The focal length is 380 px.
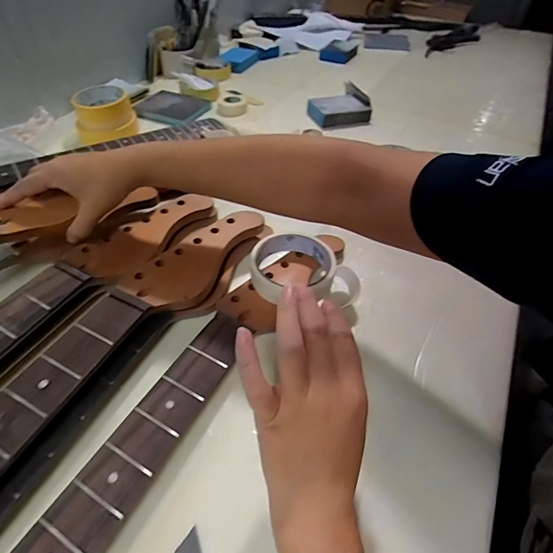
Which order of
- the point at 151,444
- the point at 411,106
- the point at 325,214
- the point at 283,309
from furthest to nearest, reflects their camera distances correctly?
the point at 411,106 → the point at 325,214 → the point at 151,444 → the point at 283,309

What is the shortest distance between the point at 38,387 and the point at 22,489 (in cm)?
6.6

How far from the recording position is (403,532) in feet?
0.90

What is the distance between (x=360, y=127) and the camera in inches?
26.51

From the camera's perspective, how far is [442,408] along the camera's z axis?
1.117ft

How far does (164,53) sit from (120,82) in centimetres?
12.0

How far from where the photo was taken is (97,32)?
2.289 ft

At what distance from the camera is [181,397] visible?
0.30 meters

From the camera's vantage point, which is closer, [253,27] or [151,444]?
[151,444]

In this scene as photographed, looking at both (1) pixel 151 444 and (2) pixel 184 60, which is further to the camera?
(2) pixel 184 60

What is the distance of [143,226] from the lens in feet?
1.38

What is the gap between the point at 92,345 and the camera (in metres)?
0.30

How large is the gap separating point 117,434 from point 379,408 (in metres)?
0.21

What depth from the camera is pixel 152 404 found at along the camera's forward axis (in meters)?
0.30

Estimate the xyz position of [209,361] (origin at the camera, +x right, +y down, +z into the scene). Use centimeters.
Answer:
(-5.8, 7.3, 32.6)

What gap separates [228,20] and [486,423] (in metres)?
1.16

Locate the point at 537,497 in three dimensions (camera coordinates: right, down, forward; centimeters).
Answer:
(30.0, 25.5, 45.6)

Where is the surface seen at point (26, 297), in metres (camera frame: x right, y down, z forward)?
(-0.222, 0.018, 0.327)

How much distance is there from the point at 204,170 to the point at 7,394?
0.767 feet

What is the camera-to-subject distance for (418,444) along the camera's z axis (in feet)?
1.04

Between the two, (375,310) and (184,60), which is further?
(184,60)

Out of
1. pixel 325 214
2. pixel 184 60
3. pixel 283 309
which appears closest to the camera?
pixel 283 309

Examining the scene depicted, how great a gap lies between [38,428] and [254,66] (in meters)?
0.83
